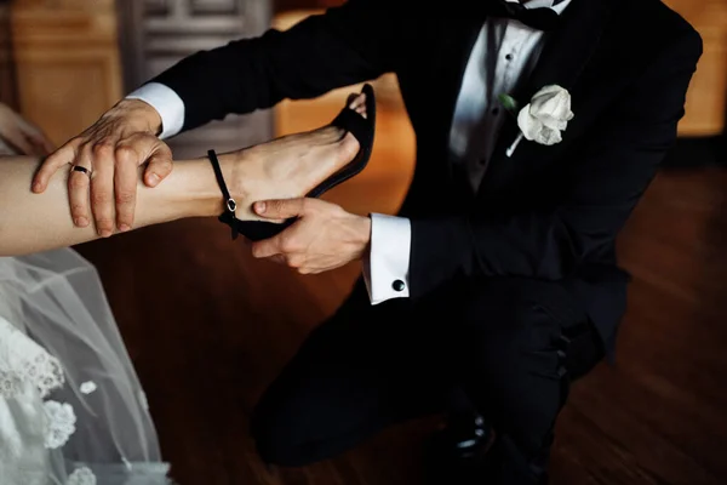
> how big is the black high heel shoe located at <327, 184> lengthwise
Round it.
22 cm.
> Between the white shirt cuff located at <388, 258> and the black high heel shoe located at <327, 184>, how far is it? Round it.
13 cm.
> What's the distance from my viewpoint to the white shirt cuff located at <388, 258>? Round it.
159 cm.
